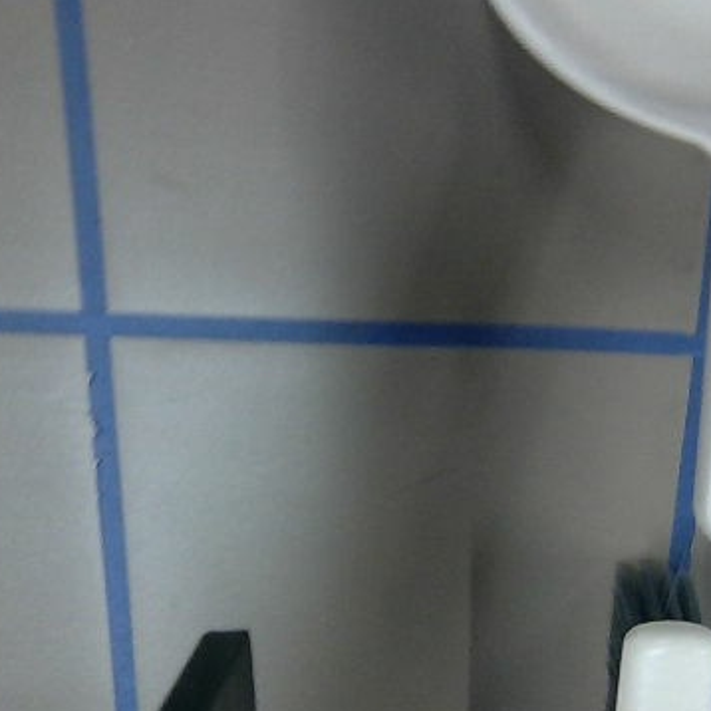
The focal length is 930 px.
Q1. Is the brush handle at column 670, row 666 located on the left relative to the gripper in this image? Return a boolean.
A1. False

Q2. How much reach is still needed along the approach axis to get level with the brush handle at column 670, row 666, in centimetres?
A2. 17.6

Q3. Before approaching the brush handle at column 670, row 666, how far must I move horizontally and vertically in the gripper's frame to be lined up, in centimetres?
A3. 6.2 to the right; 8.6 down

